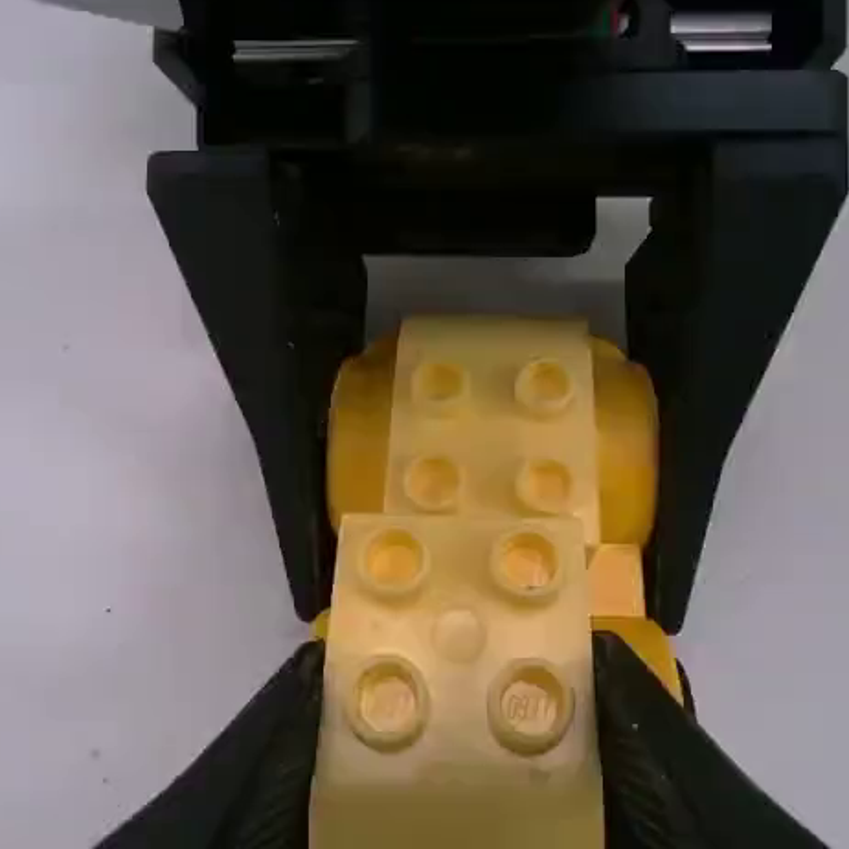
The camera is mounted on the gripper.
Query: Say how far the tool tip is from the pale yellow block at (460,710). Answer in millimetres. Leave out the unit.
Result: 13
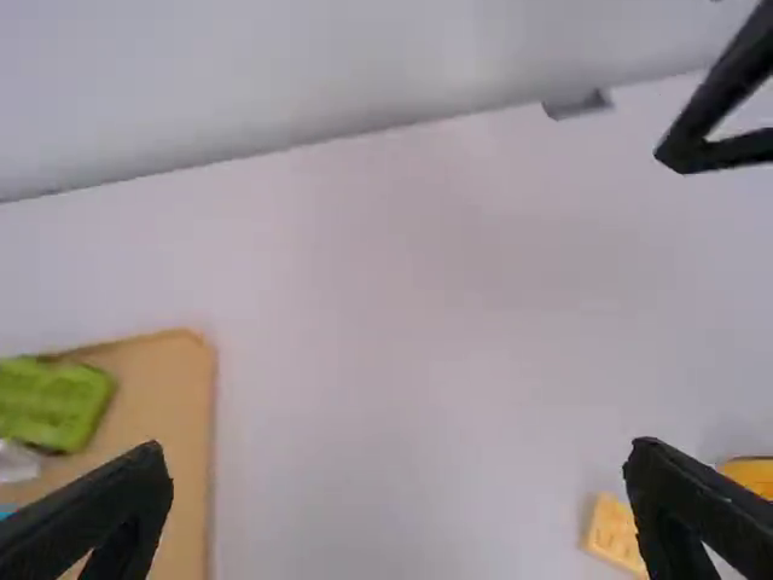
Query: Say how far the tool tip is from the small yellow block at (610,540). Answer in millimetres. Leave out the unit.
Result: 232
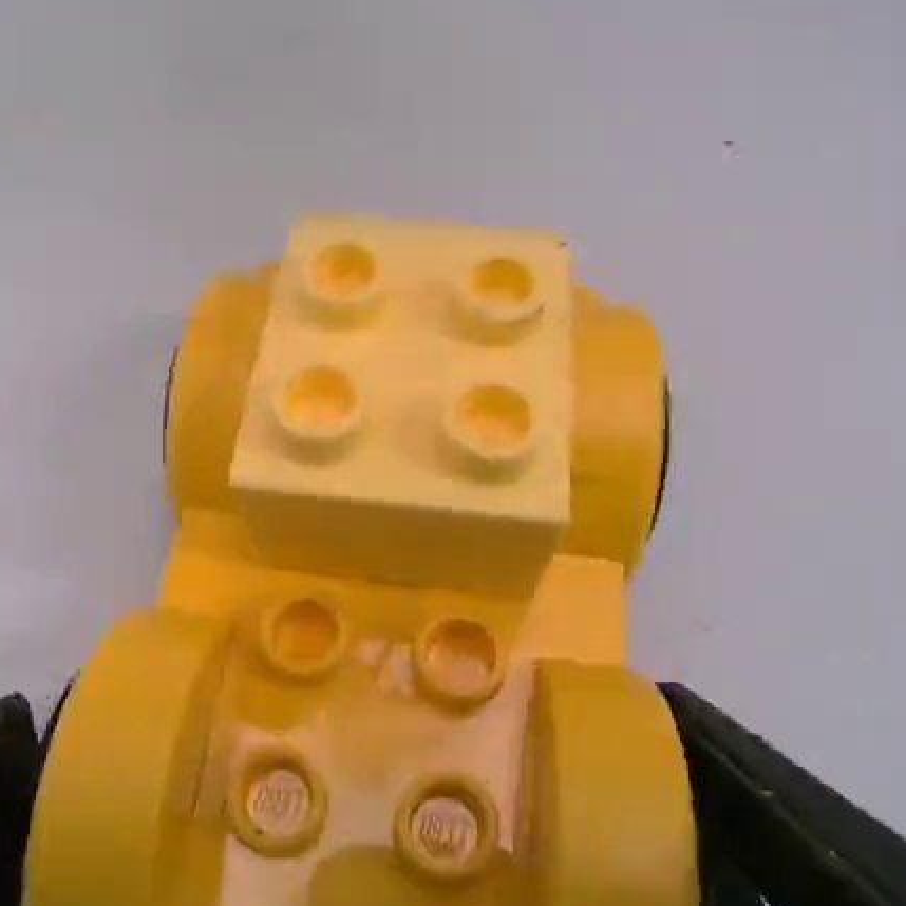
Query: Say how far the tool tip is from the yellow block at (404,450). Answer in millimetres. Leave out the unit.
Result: 37
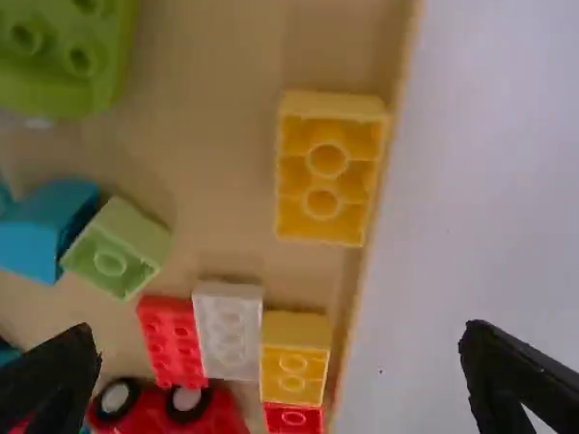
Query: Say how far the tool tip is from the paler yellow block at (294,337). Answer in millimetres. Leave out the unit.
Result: 83
